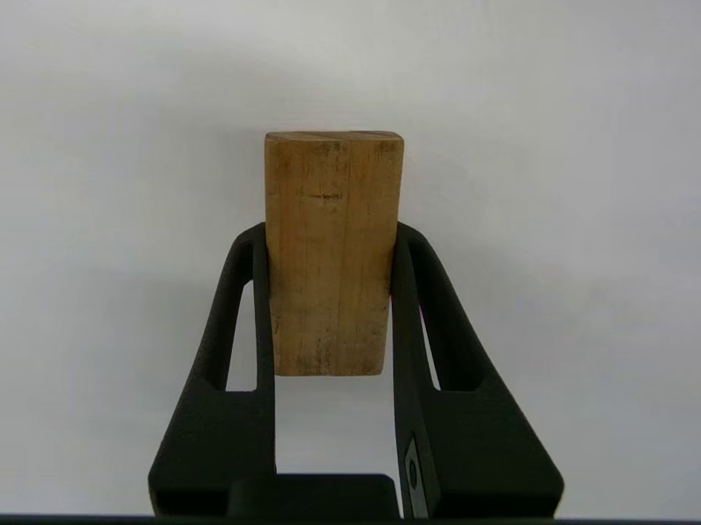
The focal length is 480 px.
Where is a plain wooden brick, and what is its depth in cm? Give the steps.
Location: (334, 214)
Edges: (267, 253), (392, 253)
Size in pixels = 392 - 267 = 125 px
Actual size ~ 3.3 cm
Distance = focal length * actual size / size in pixels = 480 * 3.3 / 125 = 12.7 cm
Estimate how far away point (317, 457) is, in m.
0.212
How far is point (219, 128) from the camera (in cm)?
16.7
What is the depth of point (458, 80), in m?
0.169
